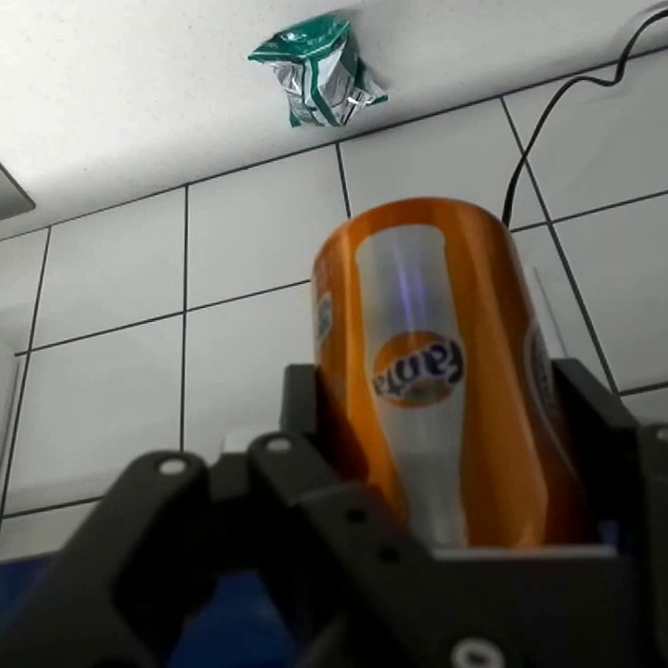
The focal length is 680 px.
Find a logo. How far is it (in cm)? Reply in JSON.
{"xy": [419, 367], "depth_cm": 13.8}
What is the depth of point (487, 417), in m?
0.131
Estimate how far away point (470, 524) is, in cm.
12.1
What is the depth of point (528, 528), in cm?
12.0
